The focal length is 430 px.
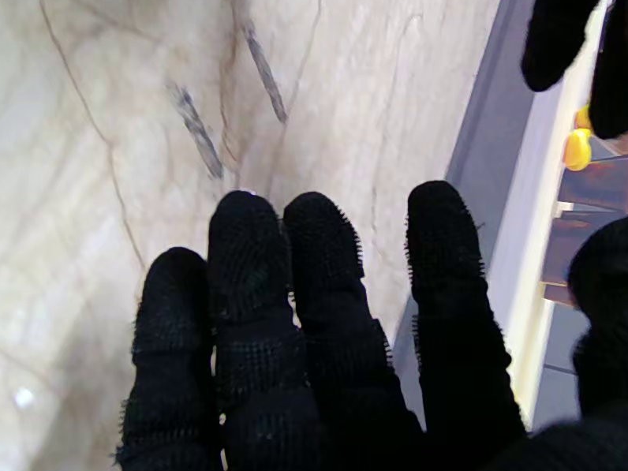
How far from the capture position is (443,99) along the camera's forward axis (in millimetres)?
487

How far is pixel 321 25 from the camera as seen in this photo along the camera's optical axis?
0.856 feet

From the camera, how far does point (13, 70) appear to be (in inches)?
5.32

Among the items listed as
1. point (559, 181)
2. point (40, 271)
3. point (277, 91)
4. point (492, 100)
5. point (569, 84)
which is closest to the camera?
point (40, 271)

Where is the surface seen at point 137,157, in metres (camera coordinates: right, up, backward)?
(-0.065, 0.029, -0.172)

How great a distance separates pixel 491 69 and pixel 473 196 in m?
0.206

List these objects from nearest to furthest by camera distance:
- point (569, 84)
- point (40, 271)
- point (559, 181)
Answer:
point (40, 271) < point (559, 181) < point (569, 84)

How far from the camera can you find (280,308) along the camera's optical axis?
0.096 m

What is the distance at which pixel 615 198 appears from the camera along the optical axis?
401 millimetres

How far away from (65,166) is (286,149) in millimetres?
122

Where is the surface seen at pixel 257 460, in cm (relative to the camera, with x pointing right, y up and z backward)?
(-1.0, -4.2, -8.0)

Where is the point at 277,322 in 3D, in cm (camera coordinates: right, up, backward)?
(-0.8, -1.9, -9.5)

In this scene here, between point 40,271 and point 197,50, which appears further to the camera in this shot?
point 197,50

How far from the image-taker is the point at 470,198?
504mm

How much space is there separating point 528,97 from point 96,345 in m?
0.544

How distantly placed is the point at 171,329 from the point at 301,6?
203mm

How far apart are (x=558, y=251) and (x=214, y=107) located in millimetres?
366

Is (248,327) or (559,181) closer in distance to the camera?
(248,327)

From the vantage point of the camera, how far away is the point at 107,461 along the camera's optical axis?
0.591 ft

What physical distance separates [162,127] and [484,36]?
1.867 ft

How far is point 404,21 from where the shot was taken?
14.19 inches

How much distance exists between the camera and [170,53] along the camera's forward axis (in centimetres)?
17.8

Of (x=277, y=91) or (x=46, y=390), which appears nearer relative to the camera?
(x=46, y=390)
